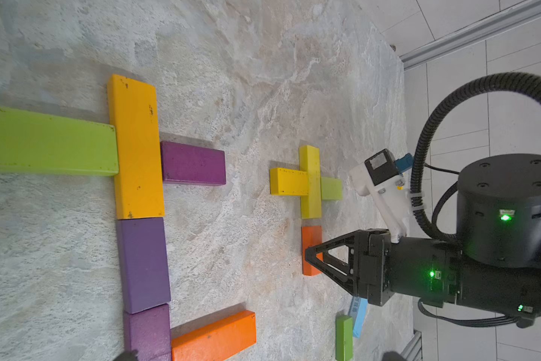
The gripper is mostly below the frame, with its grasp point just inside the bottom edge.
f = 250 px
Work out how much the end effector should move sideways and vertically to point at the yellow-orange block located at (131, 95).
=> Go 8.7 cm to the left and 8.0 cm up.
Ignoring left-right and up-down, how far ahead of the fingers along the tool axis is the foot block located at (141, 234)?
=> Approx. 8.7 cm.
How far is the foot block located at (141, 234) displaced sideways from the gripper fingers?
=> For the foot block located at (141, 234): 8.2 cm to the left.
how far forward along the gripper's axis is the yellow-orange block located at (131, 95) relative to the finger tips
=> 12.6 cm from the fingertips.
